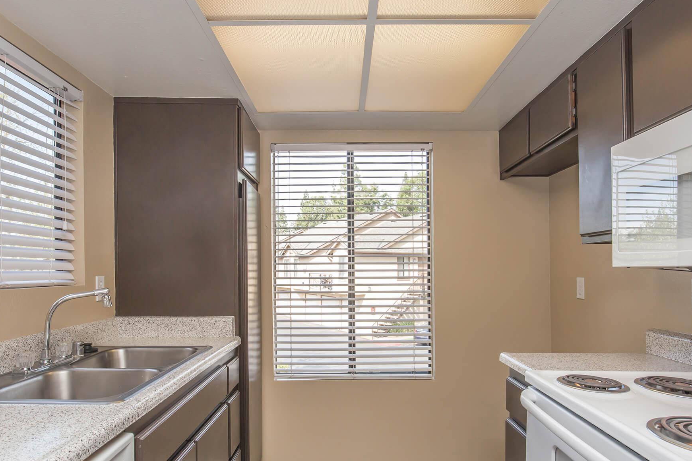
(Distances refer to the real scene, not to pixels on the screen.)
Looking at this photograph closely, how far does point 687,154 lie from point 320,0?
4.10ft

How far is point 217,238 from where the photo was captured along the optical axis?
7.29 ft

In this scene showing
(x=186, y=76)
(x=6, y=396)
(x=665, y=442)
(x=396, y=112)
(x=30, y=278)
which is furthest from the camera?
(x=396, y=112)

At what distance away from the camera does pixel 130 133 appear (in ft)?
7.42

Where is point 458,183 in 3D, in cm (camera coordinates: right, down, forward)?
(75, -31, 278)

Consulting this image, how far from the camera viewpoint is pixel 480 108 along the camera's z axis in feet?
7.93

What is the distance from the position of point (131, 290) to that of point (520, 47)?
2172 mm

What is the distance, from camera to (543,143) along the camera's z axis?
2118mm

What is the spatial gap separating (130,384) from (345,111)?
5.81 ft

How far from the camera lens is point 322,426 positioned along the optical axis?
2.65 metres

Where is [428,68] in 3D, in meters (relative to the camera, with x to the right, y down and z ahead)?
(0.40, -0.76, 2.04)

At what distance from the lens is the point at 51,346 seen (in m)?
1.72

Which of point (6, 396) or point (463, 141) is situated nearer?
point (6, 396)

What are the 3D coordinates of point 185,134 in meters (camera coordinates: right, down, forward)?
(-0.84, -0.50, 2.27)

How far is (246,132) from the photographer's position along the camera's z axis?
241cm

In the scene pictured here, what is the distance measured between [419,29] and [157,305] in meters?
1.82

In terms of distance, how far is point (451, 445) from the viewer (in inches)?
103

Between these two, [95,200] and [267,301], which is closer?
[95,200]

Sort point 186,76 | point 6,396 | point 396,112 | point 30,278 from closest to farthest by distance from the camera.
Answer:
1. point 6,396
2. point 30,278
3. point 186,76
4. point 396,112

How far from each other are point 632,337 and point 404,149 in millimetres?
1680

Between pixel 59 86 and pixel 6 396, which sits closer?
pixel 6 396

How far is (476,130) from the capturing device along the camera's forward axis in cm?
280

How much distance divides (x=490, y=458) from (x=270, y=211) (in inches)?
84.9
